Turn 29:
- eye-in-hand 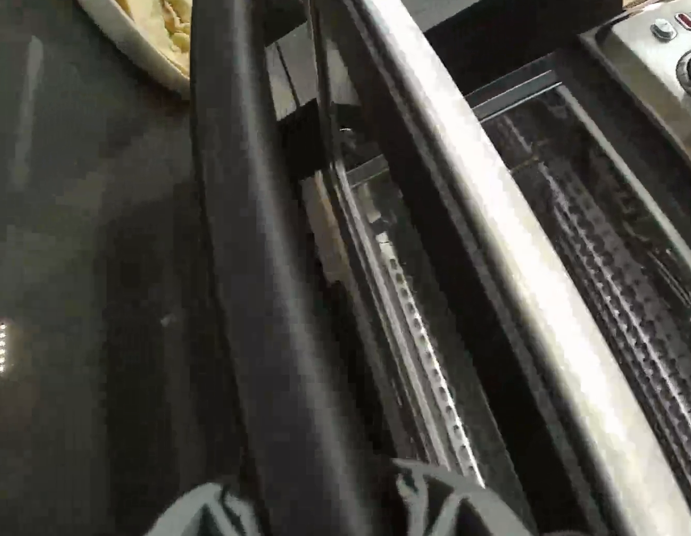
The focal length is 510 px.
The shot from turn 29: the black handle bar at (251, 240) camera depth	10.5 cm
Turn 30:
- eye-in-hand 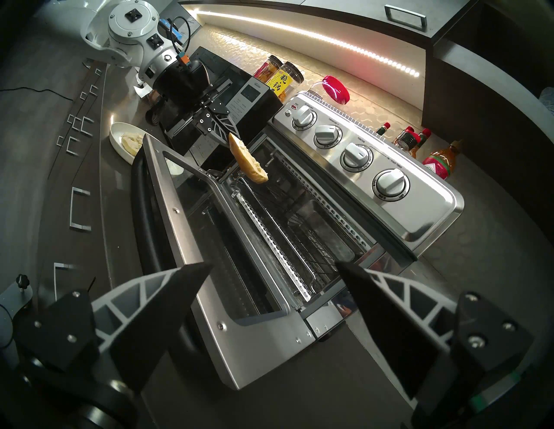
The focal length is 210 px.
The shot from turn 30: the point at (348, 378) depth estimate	37.0 cm
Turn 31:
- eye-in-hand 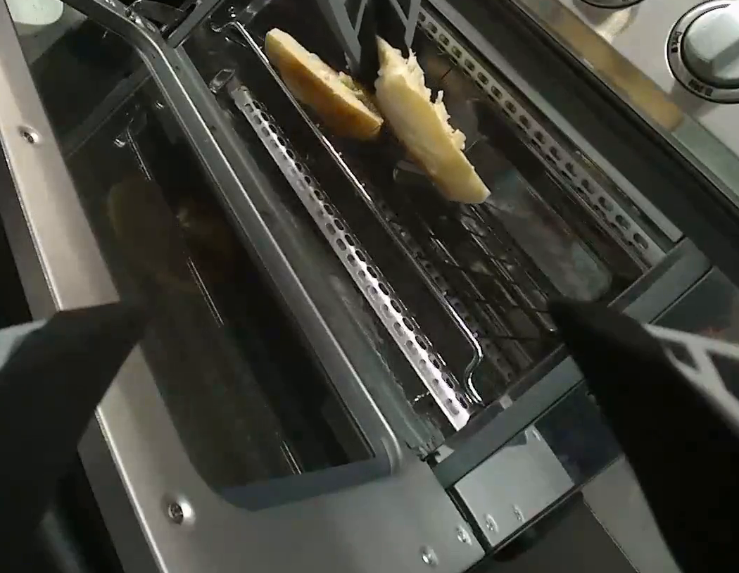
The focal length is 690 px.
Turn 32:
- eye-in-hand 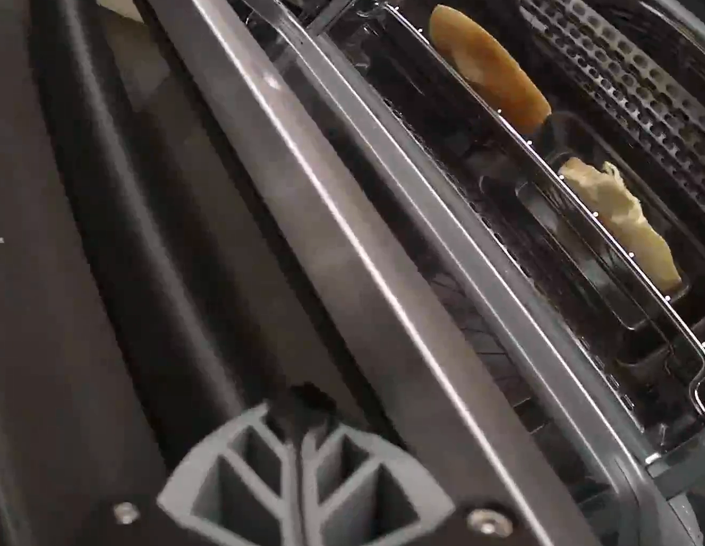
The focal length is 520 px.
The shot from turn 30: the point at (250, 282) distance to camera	37.0 cm
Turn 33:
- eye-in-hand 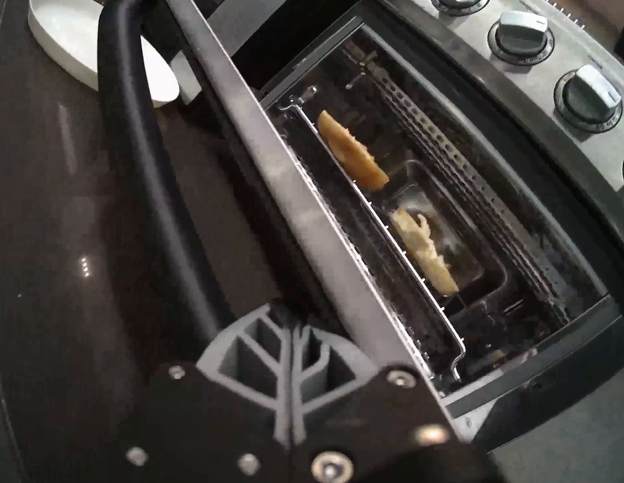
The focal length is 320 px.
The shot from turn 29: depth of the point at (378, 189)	34.3 cm
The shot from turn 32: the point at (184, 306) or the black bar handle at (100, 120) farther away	the black bar handle at (100, 120)
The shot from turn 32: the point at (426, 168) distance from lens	28.9 cm
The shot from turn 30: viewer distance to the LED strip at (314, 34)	72.6 cm
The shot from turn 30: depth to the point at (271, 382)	24.9 cm
